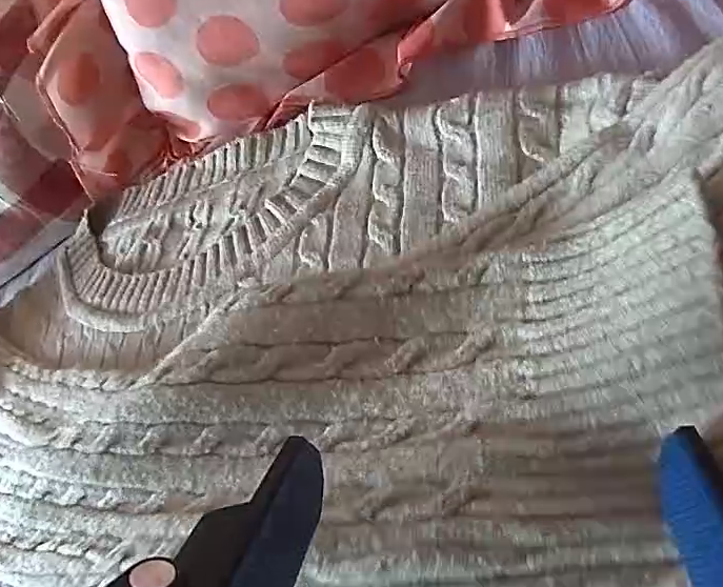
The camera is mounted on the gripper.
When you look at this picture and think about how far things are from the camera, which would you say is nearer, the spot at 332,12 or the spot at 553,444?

The spot at 553,444 is nearer.

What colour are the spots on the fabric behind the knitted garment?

The spots are a coral red.

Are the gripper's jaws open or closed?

Wide open

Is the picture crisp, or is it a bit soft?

The picture is a bit soft, with some fine detail smeared.

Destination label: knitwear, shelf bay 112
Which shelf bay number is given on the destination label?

Bay 112

